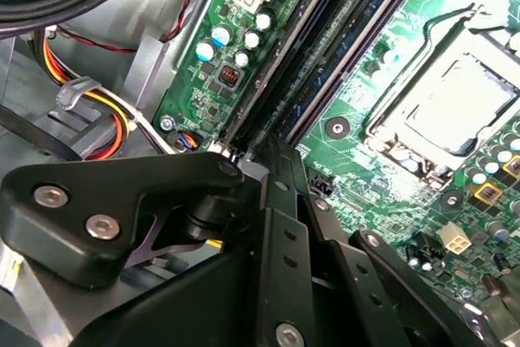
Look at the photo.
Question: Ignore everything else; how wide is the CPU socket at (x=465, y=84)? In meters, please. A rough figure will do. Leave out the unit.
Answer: 0.05

